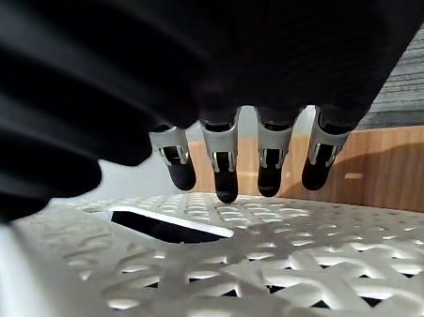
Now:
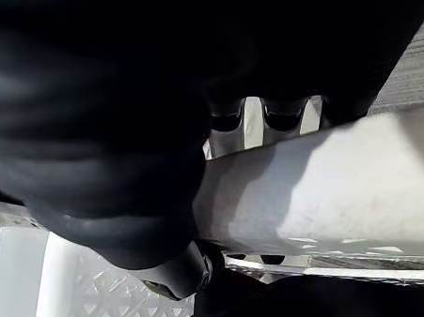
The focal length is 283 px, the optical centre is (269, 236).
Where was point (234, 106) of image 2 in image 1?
on the gripper
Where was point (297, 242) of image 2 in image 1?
moved
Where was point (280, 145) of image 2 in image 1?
moved
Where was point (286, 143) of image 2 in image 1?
moved
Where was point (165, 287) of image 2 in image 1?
on the gripper
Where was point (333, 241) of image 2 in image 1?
moved
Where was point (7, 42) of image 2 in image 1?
on the gripper
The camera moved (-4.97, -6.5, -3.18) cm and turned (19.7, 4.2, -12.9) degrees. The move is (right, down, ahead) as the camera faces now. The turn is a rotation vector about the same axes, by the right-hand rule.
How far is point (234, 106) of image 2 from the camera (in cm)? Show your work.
In image 1: it moves with the camera, so can't triangulate
Depth by eye ≈ 8.3 cm
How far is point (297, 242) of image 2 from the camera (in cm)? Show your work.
In image 1: it moved, so can't triangulate
Depth by eye ≈ 6.8 cm
